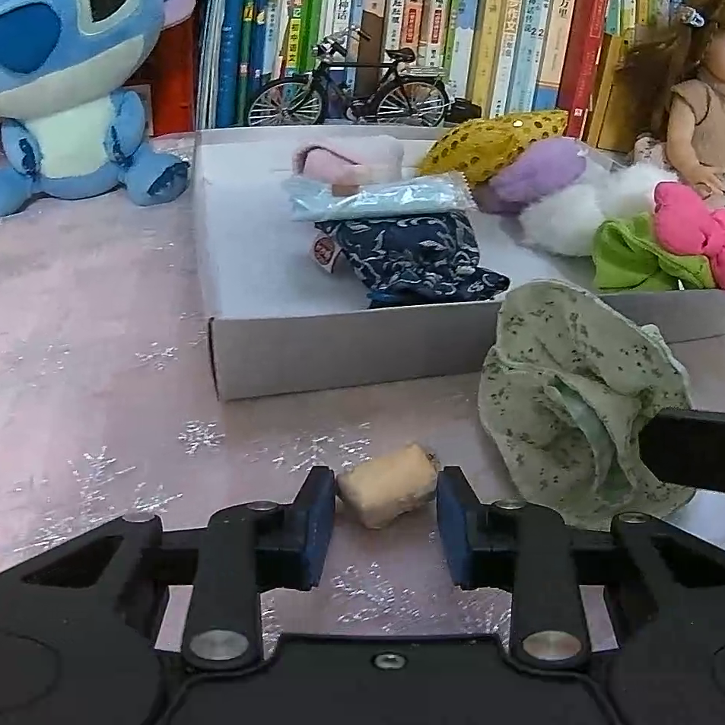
**With respect to the picture, does the small tan roll head down or up to reach the flat white box at pixel [317, 357]?**
up

**Does the small tan roll measure less than 4 cm in width?**
yes

